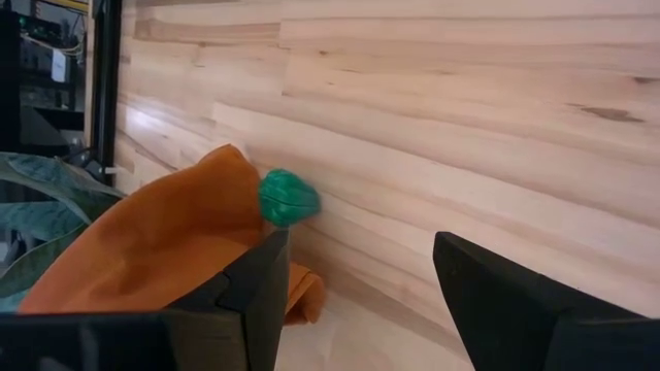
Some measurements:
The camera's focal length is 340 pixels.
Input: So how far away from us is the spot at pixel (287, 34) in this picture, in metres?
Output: 0.342 m.
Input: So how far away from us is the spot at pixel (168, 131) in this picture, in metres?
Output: 0.510 m.
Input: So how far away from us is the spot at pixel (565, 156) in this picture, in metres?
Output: 0.198 m.
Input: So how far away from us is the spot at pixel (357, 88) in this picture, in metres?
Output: 0.291 m.
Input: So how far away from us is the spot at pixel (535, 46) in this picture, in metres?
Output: 0.206 m.
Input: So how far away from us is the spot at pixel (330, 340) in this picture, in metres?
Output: 0.321 m.
